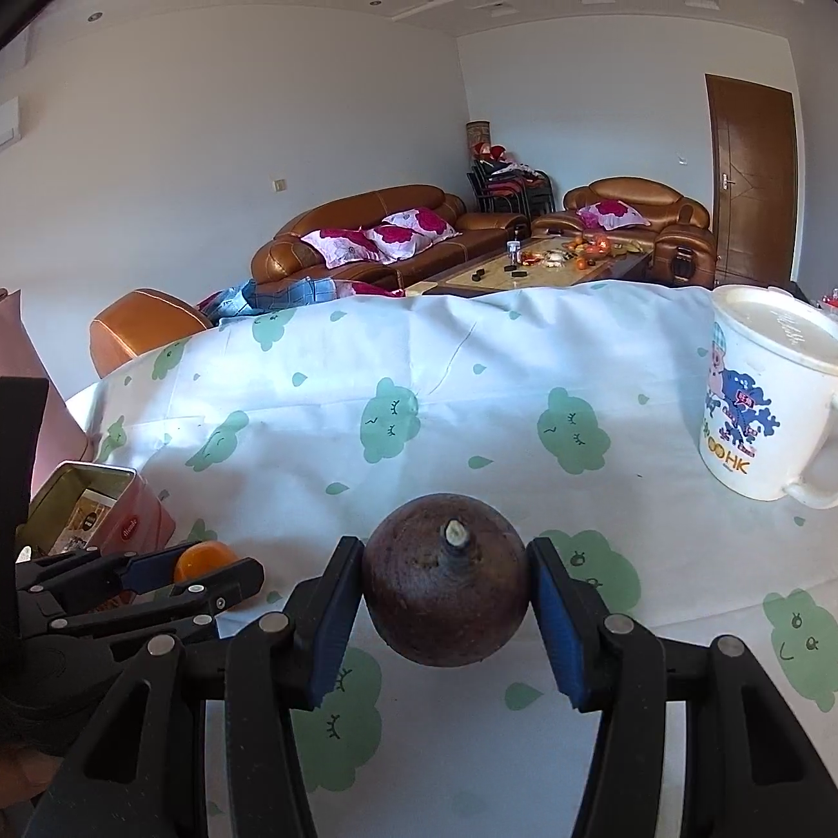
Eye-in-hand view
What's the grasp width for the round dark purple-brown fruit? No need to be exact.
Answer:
2 inches
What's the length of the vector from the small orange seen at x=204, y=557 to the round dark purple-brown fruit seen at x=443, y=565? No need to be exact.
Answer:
5 inches
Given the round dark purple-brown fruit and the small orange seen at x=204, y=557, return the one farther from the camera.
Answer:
the small orange
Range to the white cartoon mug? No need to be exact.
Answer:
5 inches
